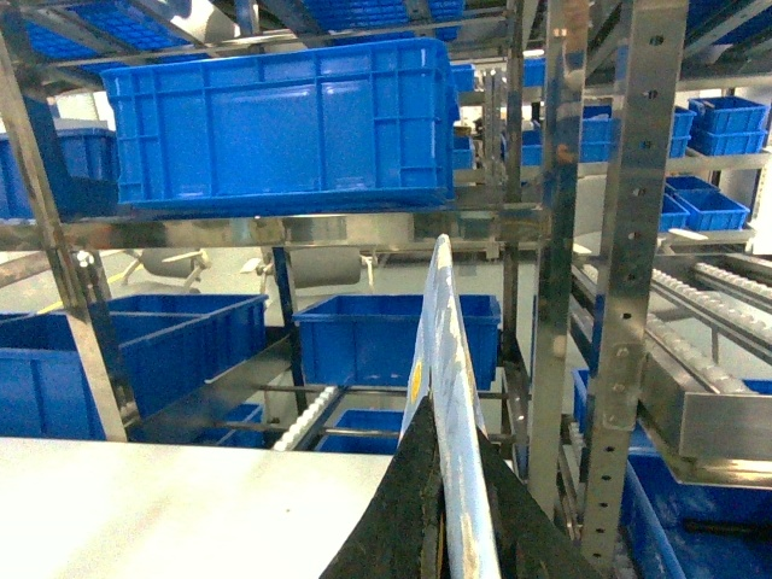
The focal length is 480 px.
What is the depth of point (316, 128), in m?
0.561
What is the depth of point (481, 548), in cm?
6.7
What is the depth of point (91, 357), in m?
0.707
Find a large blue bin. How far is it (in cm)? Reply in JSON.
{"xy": [326, 129], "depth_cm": 56.1}
